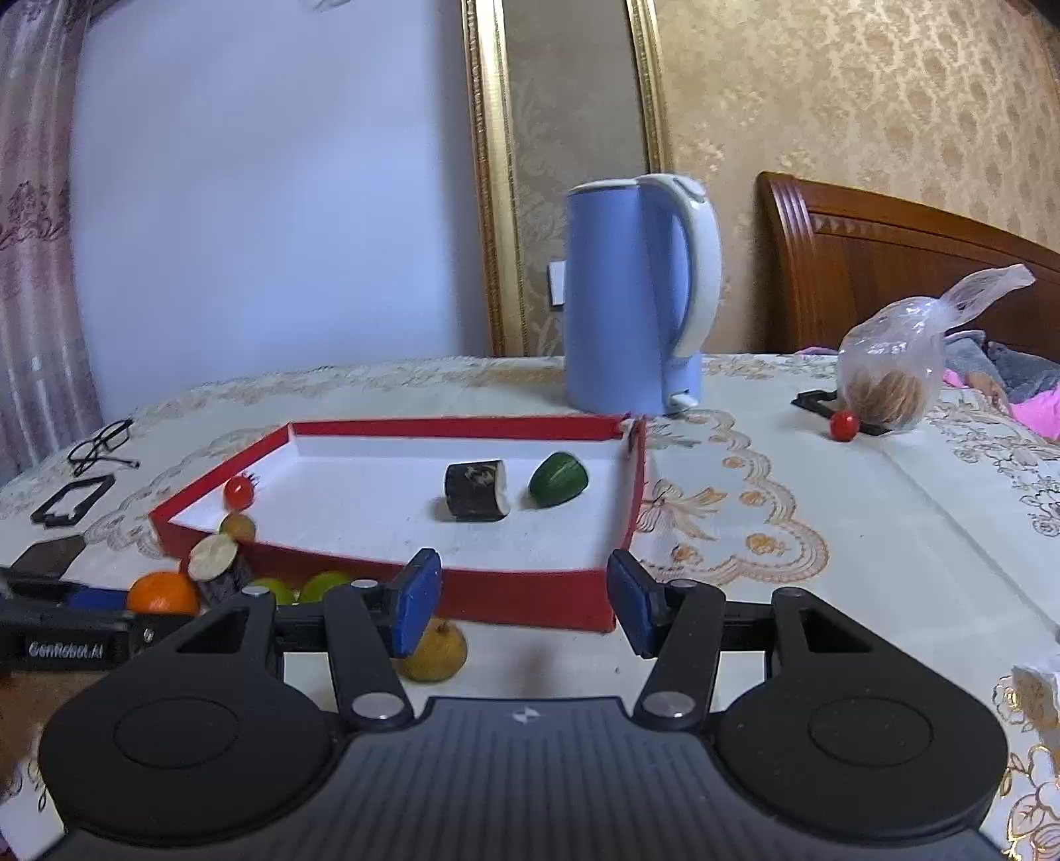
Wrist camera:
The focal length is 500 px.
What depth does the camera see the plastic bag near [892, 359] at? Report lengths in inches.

I'd estimate 13.1 in.

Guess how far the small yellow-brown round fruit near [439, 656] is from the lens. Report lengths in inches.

Roughly 7.1 in.

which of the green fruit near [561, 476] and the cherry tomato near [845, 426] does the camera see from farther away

the cherry tomato

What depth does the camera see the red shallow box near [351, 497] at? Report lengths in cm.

Somewhere near 35.3 cm.

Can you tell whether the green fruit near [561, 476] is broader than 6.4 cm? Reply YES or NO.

NO.

